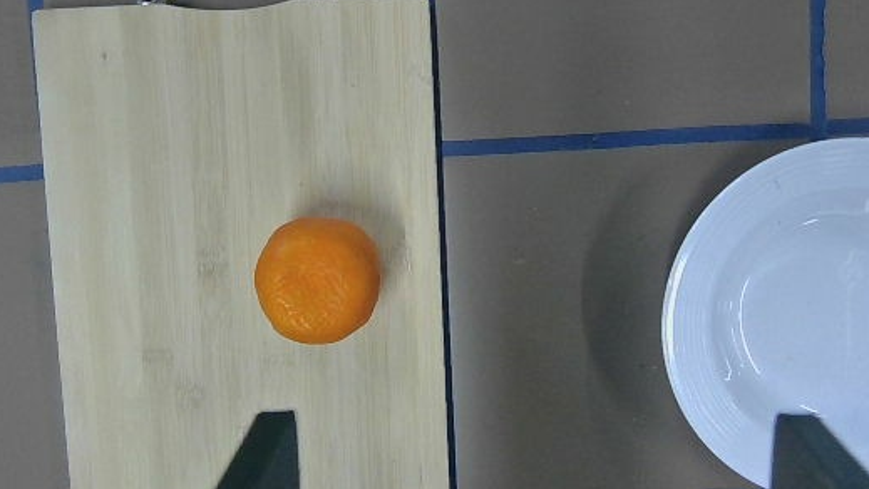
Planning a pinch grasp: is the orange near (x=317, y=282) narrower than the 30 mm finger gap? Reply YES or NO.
NO

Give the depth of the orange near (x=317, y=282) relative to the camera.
about 422 mm

